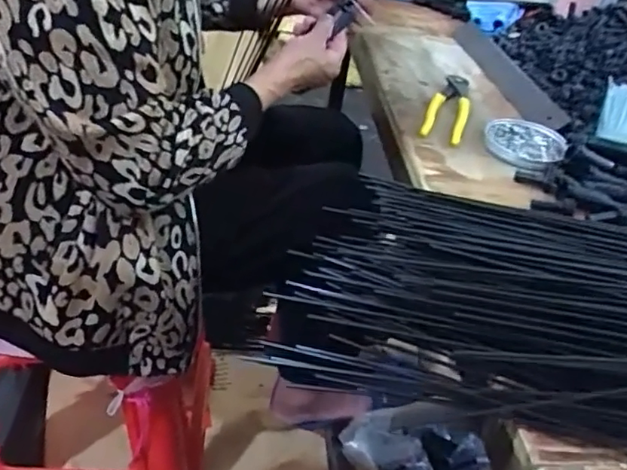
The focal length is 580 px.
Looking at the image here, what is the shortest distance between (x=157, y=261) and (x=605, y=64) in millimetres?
627

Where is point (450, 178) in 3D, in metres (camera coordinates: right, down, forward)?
(0.135, -0.055, 0.574)

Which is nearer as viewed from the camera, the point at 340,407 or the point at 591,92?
the point at 591,92

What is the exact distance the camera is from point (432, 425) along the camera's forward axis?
38.44 inches

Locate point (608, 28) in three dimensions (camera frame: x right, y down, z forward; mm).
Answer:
(428, -300, 846)

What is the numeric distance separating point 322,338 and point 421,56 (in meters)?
0.421

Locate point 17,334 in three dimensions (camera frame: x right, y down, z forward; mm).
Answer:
(-337, 114, 664)

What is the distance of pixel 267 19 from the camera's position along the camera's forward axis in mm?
844

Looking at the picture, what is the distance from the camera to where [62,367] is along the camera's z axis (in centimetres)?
67.4

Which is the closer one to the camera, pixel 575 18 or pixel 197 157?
pixel 197 157

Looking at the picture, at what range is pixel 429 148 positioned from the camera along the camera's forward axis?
0.618 m

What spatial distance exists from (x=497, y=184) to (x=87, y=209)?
0.421 m

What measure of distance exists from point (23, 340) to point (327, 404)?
0.480 metres

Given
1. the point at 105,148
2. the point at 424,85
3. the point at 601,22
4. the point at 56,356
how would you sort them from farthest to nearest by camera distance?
the point at 601,22 > the point at 424,85 > the point at 56,356 > the point at 105,148

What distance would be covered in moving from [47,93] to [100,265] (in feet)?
0.640

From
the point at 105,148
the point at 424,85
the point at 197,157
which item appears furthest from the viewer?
the point at 424,85

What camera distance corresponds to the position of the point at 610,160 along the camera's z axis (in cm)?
59.0

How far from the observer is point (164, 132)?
0.544 meters

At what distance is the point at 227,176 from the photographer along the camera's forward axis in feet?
2.406

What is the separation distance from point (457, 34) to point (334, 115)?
0.746 feet

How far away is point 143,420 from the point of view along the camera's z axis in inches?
33.87

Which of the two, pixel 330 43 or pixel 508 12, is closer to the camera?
pixel 330 43

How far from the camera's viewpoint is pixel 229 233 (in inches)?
29.17
